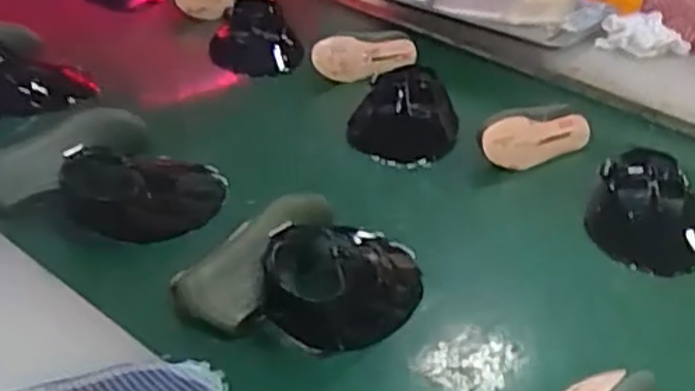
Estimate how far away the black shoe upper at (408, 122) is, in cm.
111.2
